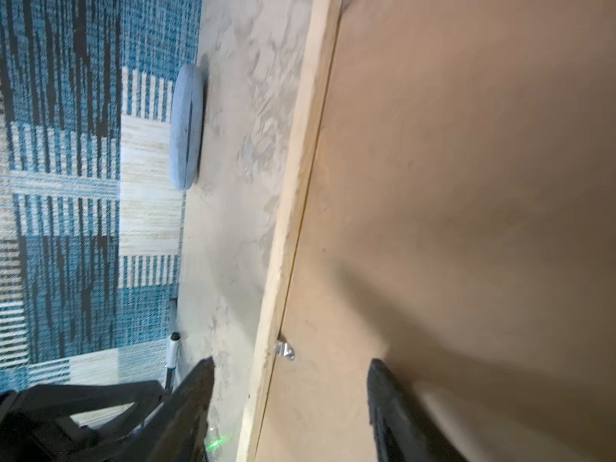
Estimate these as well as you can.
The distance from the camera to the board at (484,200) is 8cm.
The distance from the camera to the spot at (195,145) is 35cm.
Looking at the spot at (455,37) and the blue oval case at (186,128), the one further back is the blue oval case at (186,128).
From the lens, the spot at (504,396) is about 7cm away.
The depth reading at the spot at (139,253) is 52cm.
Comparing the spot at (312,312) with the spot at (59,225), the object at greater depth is the spot at (59,225).
